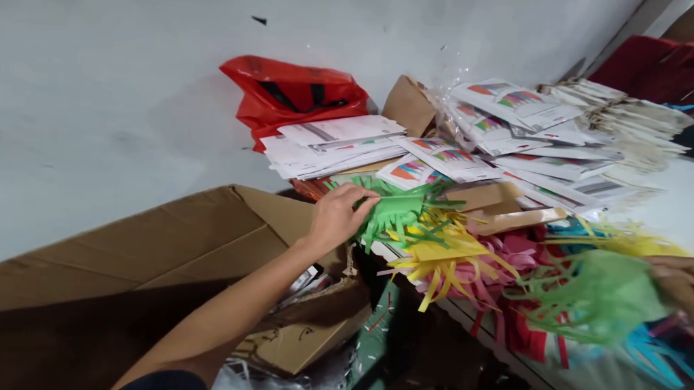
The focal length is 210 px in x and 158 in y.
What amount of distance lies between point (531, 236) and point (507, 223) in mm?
119

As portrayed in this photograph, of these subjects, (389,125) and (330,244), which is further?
(389,125)

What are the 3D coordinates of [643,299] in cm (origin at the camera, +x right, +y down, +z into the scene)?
(33.1, 15.5, 15.7)

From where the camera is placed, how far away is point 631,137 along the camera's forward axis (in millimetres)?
473

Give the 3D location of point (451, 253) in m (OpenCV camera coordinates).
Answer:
(0.165, 0.123, 0.305)

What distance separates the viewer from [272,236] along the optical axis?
832 mm

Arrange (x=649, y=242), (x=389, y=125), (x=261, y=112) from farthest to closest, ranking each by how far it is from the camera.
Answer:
(x=389, y=125)
(x=261, y=112)
(x=649, y=242)

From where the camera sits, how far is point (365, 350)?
0.87 metres

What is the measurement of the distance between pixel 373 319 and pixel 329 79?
1.20 metres

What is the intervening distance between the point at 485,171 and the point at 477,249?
0.842ft

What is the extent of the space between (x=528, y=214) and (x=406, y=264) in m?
0.25

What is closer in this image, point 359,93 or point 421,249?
point 421,249

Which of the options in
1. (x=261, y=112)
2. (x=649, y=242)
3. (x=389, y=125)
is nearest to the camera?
(x=649, y=242)

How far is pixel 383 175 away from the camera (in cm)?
53.3

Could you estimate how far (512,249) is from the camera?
32.2 cm

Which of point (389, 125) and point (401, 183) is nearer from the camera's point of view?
point (401, 183)

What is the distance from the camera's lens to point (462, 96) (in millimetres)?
493

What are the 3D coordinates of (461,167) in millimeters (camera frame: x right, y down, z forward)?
(256, -84, 444)

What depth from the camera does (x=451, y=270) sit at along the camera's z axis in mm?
296

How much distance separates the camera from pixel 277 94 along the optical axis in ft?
1.84

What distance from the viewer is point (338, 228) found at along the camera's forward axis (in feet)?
1.03

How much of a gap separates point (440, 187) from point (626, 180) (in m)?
0.44

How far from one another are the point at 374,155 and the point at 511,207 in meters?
0.37
